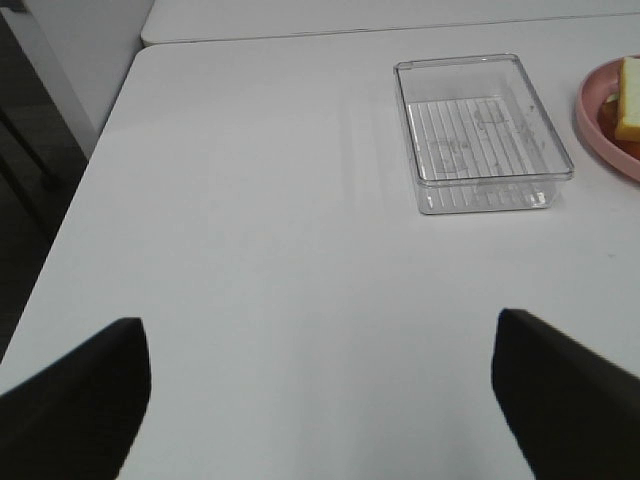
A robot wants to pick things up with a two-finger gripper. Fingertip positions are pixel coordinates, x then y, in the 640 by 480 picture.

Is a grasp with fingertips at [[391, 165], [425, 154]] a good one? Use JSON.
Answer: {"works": true}

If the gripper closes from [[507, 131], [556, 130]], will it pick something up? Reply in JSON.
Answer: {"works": true}

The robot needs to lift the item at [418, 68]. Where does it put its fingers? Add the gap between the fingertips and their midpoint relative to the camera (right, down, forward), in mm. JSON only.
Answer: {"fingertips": [[509, 144], [563, 136]], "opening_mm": 55, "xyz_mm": [218, -77, 496]}

